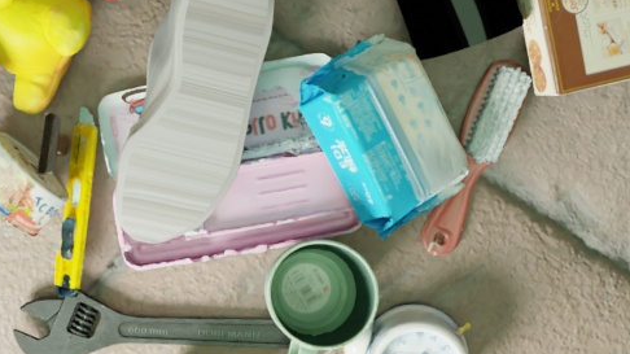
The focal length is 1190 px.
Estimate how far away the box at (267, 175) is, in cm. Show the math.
Opposite edges: (118, 245), (349, 202)
Physical span ≈ 19.3 cm
Span in pixels = √((349 - 118)² + (245 - 202)²) = 235 px
Distance from the camera = focal length · physical span / span in pixels = 1190 · 19.3 / 235 = 97.7 cm
